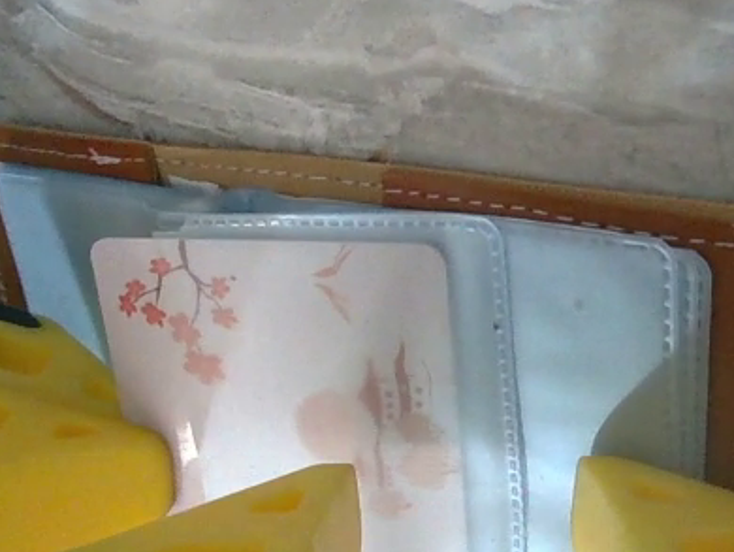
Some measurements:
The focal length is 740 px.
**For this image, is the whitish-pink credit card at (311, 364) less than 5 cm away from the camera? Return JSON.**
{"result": false}

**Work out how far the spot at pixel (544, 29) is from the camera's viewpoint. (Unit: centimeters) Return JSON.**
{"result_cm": 8.0}

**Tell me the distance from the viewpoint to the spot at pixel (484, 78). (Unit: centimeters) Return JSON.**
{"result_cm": 8.7}

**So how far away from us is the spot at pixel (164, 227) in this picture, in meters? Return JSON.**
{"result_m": 0.123}

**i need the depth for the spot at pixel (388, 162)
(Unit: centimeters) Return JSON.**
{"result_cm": 10.1}

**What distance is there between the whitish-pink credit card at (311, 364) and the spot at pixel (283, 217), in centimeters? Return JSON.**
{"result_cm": 2.1}

